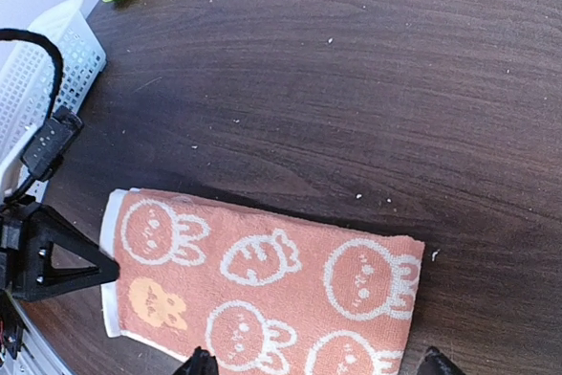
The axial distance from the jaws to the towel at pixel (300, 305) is 9 centimetres.
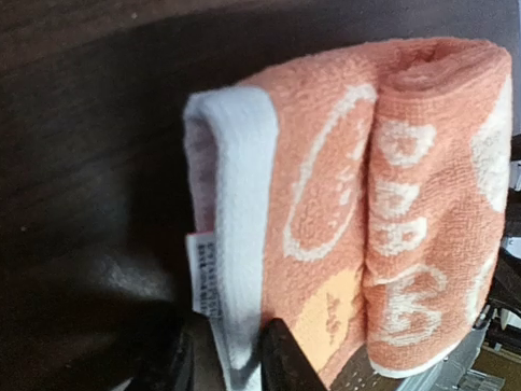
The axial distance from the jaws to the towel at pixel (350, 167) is 2 centimetres.
